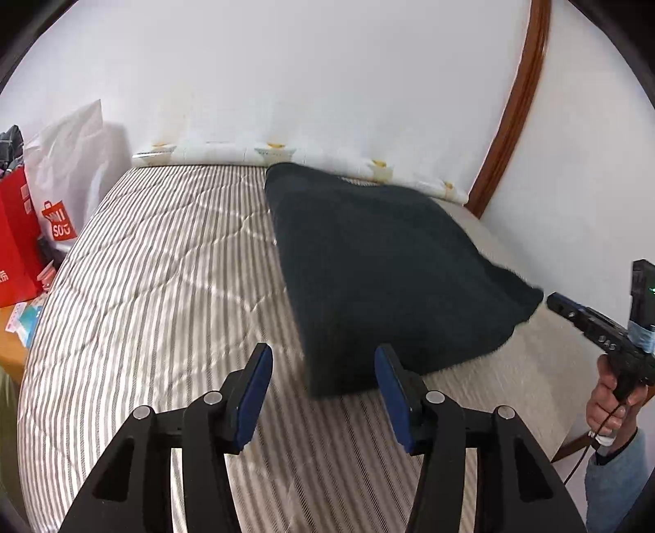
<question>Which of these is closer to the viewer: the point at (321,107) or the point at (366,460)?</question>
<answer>Looks like the point at (366,460).</answer>
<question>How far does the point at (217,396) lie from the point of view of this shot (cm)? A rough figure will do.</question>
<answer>Looks like 7 cm.</answer>
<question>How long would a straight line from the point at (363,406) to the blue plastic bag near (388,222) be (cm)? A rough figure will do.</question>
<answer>I can't find the blue plastic bag in this picture.</answer>
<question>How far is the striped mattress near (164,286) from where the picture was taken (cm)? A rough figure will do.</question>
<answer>Roughly 21 cm.</answer>
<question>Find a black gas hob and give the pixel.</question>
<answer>I don't see the black gas hob anywhere in the frame.</answer>
